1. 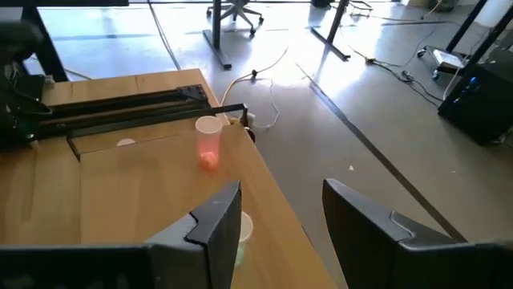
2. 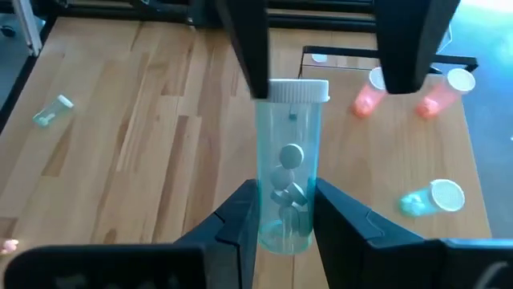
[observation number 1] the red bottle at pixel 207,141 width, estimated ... 24 mm
